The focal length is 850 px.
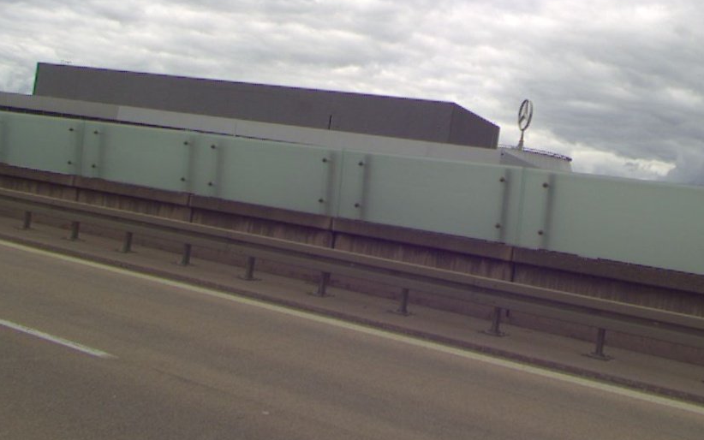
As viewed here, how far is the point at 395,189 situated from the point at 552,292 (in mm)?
2781

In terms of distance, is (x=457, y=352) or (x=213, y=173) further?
(x=213, y=173)

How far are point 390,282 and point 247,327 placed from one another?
7.62 feet

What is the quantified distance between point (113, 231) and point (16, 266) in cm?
443

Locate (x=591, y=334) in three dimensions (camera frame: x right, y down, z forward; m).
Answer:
(3.01, 1.38, 10.41)

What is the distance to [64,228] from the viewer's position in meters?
16.5

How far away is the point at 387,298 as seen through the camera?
12224mm

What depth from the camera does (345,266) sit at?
11.1 m

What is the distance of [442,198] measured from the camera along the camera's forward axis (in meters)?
11.8

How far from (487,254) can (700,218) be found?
9.17 feet

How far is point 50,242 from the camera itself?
14.2 m

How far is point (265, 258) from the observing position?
1186cm

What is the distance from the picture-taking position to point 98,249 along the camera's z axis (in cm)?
1405

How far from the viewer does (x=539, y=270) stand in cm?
1087

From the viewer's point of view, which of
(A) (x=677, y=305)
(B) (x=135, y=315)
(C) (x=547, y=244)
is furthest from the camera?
(C) (x=547, y=244)

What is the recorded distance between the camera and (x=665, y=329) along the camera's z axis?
28.4 ft

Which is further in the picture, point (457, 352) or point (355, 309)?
point (355, 309)

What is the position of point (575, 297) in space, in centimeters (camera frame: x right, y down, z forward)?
(247, 83, 918)

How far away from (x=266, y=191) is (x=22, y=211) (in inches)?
177

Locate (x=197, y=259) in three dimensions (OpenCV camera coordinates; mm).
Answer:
(-2534, 624, 14332)

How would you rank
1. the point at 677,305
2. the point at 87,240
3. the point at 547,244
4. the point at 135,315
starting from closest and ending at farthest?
the point at 135,315, the point at 677,305, the point at 547,244, the point at 87,240

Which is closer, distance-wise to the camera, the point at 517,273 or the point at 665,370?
the point at 665,370

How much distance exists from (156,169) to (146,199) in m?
0.56
